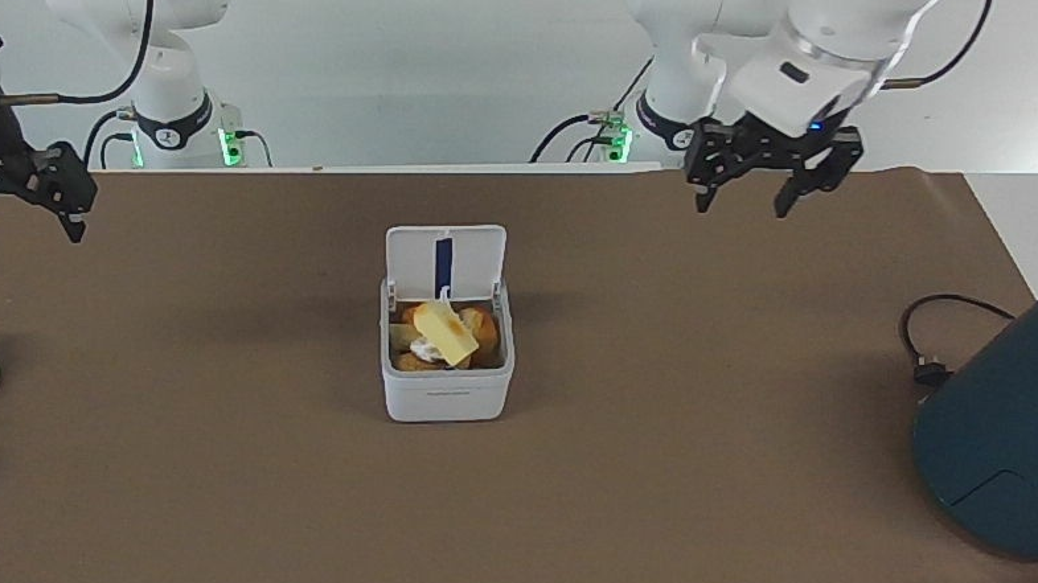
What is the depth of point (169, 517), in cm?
91.5
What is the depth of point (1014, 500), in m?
0.847
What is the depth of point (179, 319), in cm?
107.5
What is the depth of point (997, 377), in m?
0.836
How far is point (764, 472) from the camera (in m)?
0.959
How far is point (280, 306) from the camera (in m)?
1.090
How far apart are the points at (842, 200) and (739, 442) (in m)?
0.482
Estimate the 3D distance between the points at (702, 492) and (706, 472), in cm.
2.8
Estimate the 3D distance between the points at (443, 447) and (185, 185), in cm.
57.5
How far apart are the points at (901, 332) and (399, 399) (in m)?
0.682
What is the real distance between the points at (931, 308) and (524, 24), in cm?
103.3
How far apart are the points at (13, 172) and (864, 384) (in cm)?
98.6
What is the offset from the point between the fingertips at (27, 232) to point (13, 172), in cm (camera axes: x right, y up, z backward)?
2.9, 3.9, 8.0
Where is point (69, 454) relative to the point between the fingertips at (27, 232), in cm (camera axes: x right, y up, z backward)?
-5.9, -23.6, -22.0
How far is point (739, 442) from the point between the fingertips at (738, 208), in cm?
33.2
